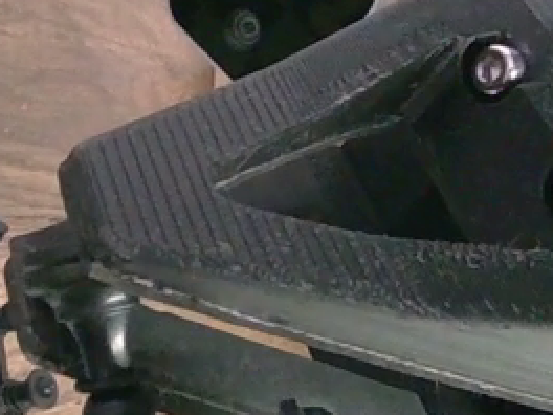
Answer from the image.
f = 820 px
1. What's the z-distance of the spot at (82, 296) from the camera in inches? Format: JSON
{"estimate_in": 3.8}
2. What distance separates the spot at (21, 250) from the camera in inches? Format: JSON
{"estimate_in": 3.9}
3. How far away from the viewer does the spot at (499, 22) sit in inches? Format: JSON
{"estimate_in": 4.8}
